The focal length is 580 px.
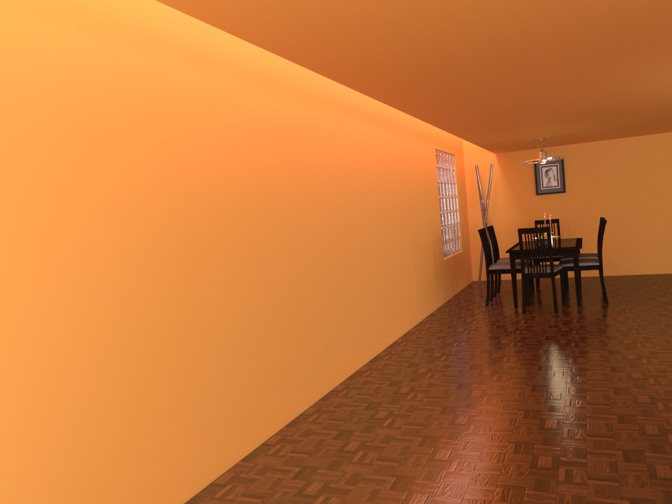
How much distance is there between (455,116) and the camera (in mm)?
4269

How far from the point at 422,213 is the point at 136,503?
14.1 feet

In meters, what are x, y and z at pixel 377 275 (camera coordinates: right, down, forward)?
(0.32, 0.18, 4.49)

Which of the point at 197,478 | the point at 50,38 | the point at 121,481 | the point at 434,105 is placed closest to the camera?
the point at 50,38

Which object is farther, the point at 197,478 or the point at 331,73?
the point at 331,73

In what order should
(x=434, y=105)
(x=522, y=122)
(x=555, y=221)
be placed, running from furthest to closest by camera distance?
(x=555, y=221) → (x=522, y=122) → (x=434, y=105)

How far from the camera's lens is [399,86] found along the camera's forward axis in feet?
10.1

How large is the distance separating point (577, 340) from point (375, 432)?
2.13 metres

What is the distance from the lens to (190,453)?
232 centimetres

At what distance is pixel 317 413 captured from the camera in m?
3.18

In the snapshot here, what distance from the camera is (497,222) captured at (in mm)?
7909

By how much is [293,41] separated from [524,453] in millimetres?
1904

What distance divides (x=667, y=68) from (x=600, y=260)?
8.86 feet

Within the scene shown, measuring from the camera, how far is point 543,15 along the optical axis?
210 centimetres

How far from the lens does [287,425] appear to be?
3.03 m

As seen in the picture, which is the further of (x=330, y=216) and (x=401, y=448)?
(x=330, y=216)

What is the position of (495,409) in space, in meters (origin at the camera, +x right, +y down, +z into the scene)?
(0.82, 0.81, 3.00)

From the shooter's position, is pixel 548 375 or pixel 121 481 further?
pixel 548 375

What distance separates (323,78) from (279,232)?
1.24 meters

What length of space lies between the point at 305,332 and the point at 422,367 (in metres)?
1.02

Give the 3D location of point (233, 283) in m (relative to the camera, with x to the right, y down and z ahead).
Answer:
(-0.47, 0.15, 2.67)

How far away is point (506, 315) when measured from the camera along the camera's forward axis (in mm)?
5455

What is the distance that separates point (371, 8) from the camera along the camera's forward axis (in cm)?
186
